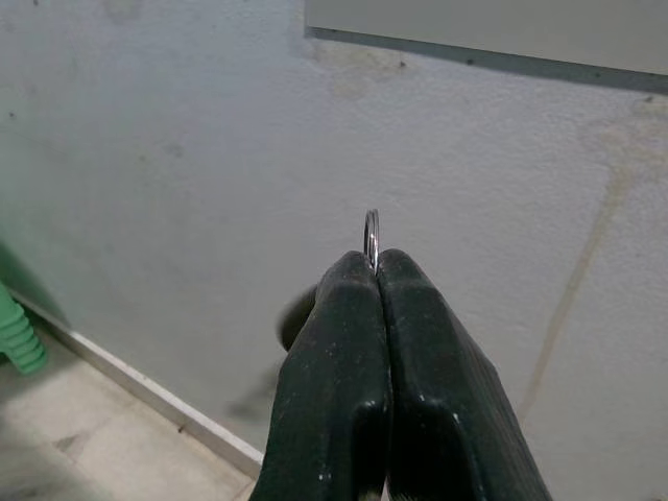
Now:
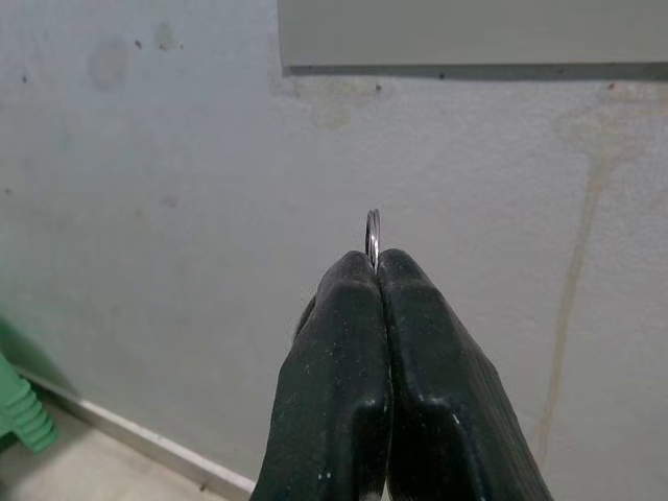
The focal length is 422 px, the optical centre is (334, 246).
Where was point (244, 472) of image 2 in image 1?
[221, 421]
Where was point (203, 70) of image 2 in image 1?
[221, 18]
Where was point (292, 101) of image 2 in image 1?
[311, 66]
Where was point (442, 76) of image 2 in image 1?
[470, 62]
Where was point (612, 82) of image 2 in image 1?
[650, 96]
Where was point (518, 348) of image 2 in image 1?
[503, 349]
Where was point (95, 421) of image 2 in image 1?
[84, 353]
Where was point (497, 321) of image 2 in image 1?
[487, 320]
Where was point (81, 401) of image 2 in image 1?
[72, 332]
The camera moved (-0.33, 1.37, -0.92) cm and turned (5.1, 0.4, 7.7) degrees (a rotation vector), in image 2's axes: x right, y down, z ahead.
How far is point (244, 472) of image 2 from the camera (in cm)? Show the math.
Same point in image 1: (221, 421)
Lens distortion: small
With the camera's turn undone = (221, 421) rotated by (-5.1, -0.4, -7.7) degrees = (241, 482)
Disparity in y = 482 − 472 = 10 px
Pixels from centre = 482 − 246 = 236 px
Depth = (focal length × move down − pixels from centre × move ahead) / disparity = (422 × 1.37 − 236 × (-0.92)) / 10 = (578.14 − (-217.12)) / 10 = 795.26 / 10 = 79.5 cm
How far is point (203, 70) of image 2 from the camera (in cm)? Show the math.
Same point in image 1: (221, 18)
Lens distortion: small
With the camera's turn undone = (221, 18) rotated by (-5.1, -0.4, -7.7) degrees = (197, 80)
Disparity in y = 80 − 70 = 10 px
Pixels from centre = 80 − 246 = -166 px
Depth = (focal length × move down − pixels from centre × move ahead) / disparity = (422 × 1.37 − (-166) × (-0.92)) / 10 = (578.14 − 152.72) / 10 = 425.42 / 10 = 42.5 cm
